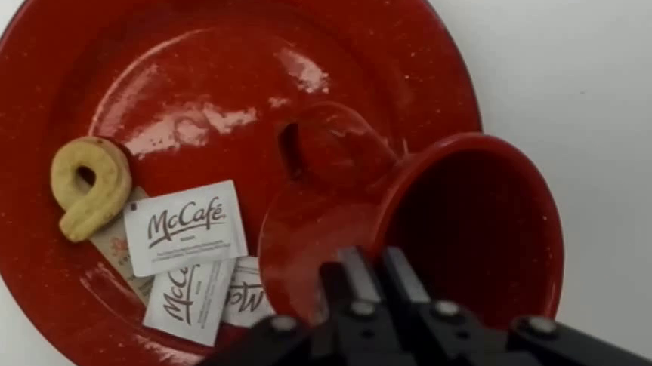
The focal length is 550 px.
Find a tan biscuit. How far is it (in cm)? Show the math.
Pixel: (109, 185)
Endpoints: (82, 137), (101, 229)
Span in the image = sqrt((101 - 82)^2 + (229 - 137)^2) = 94 px
Real span ≈ 4.9 cm
Distance from the camera = focal length * real span / span in the image = 550 * 4.9 / 94 = 28.7 cm
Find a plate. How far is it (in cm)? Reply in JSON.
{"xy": [206, 53], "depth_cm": 28.6}
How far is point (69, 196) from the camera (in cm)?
29.3
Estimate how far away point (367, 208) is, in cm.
18.2
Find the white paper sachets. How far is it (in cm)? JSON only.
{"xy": [187, 227], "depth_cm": 30.0}
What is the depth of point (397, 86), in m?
0.270
